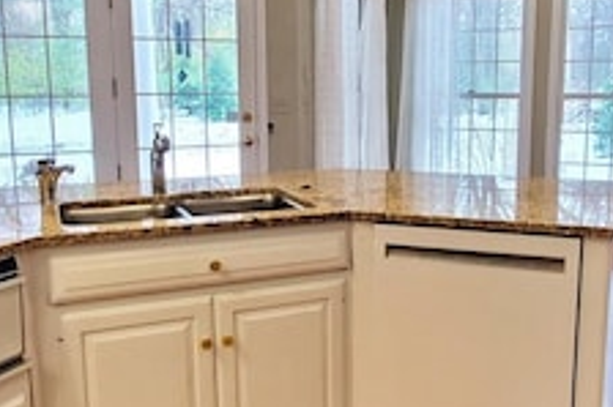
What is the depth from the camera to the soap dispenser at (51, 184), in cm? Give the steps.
Edge pixels: (53, 157), (53, 205)
Actual size across the line of sight ≈ 14.9 cm
Apparent size = 205 - 157 = 48 px
Focal length ≈ 670 px
Depth = focal length × actual size / apparent size = 670 × 14.9 / 48 = 208.0 cm
